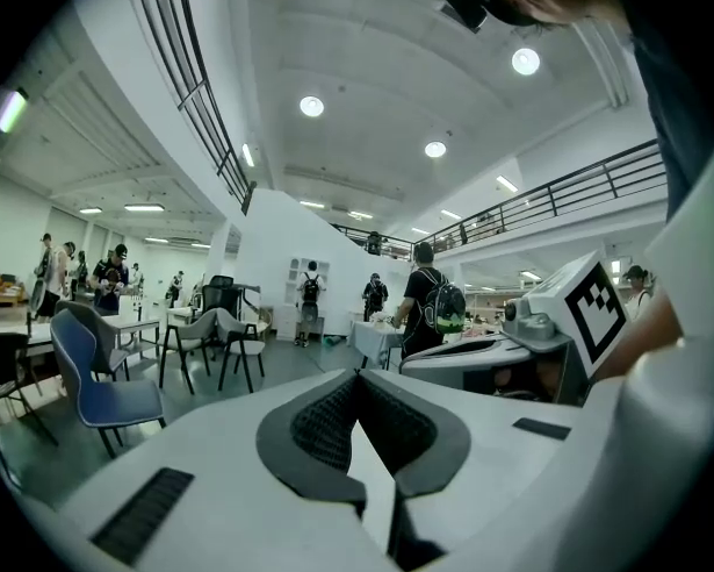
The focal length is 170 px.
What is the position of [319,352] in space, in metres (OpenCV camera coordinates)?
(-0.714, 1.292, 3.231)

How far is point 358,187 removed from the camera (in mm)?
7140

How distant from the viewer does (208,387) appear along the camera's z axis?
1326 mm

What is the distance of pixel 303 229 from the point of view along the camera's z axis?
14.482 feet

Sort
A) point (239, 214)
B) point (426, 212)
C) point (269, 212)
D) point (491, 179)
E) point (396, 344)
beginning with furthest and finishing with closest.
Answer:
point (426, 212), point (491, 179), point (269, 212), point (239, 214), point (396, 344)

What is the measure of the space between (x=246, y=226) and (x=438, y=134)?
19.872ft

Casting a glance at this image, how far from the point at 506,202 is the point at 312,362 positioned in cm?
594.3

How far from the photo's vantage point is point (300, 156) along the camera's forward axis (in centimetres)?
556.1

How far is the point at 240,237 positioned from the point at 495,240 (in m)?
6.467

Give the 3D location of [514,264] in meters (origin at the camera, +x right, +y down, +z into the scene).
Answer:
(4.443, -0.588, 3.958)

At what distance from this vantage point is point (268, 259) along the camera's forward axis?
4.103 m

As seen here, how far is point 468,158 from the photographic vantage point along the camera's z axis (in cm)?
437.2

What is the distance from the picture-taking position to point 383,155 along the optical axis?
5229mm

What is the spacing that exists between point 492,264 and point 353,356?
4583mm

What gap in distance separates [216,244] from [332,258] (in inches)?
108.94

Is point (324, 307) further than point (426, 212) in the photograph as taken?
No

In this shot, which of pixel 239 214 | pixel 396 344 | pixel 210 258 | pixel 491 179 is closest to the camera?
pixel 396 344

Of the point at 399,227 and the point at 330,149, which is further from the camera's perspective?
the point at 399,227

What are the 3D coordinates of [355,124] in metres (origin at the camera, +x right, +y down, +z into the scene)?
(-0.024, -4.787, 4.113)

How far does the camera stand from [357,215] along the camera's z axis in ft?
30.133

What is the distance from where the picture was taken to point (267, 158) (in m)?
4.598

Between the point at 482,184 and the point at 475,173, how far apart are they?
0.683 m

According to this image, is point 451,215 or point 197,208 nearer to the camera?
point 197,208
